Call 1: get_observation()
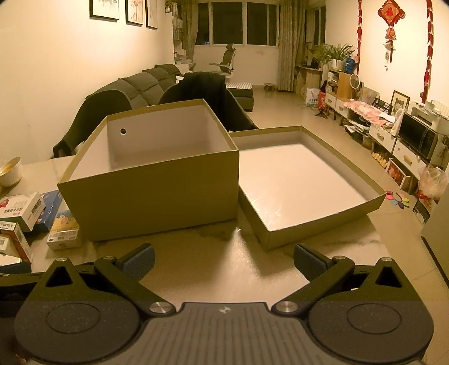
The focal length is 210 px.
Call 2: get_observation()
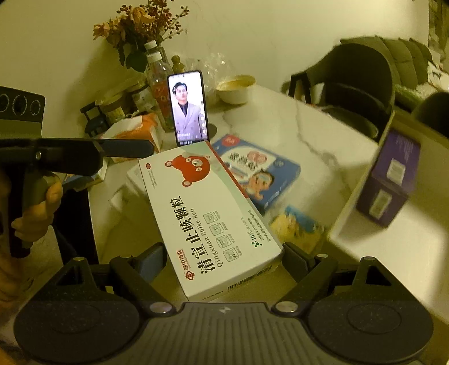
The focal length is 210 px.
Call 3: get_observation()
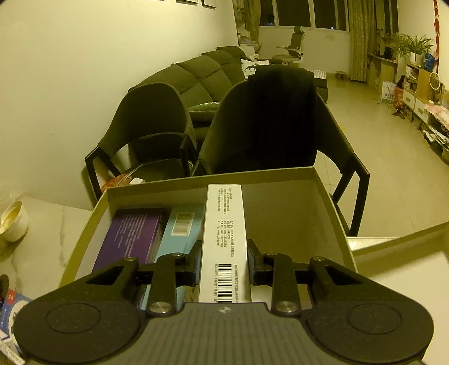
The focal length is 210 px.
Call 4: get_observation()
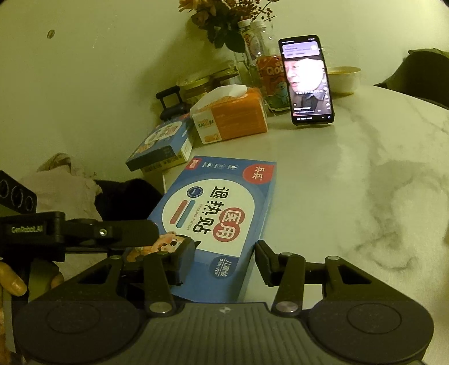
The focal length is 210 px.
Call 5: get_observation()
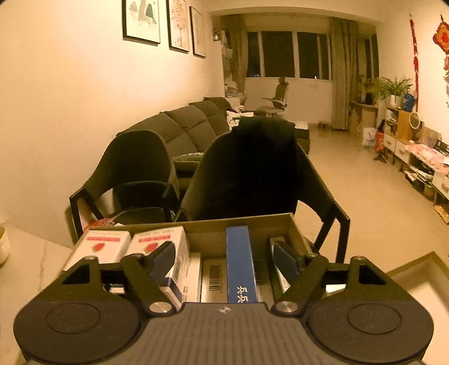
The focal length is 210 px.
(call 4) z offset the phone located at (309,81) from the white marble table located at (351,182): 0.4 ft
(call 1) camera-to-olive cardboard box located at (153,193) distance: 0.9 ft
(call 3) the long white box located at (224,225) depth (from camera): 0.4 ft
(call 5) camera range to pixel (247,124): 2.3 ft
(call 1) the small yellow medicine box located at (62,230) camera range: 0.9 ft
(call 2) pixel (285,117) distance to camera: 1.6 ft
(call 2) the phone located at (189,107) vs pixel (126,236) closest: pixel (126,236)
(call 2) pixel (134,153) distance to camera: 0.7 ft
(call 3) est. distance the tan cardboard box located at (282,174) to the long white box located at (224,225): 0.3 ft
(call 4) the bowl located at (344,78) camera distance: 1.3 ft
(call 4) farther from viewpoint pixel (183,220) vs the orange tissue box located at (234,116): the orange tissue box located at (234,116)
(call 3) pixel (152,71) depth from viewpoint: 4.2 ft
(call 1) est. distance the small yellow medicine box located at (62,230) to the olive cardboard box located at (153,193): 0.6 ft
